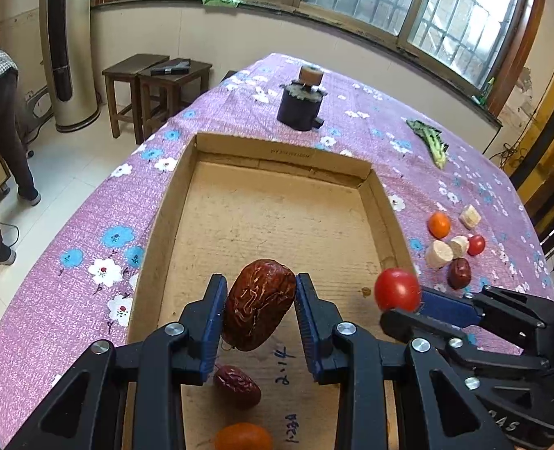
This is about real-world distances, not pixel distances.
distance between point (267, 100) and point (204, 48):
116.1cm
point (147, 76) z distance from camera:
97.7cm
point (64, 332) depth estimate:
11.7cm
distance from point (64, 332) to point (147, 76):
128.2cm
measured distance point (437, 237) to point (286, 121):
26.7cm
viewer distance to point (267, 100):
38.9cm
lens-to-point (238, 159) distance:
26.2cm
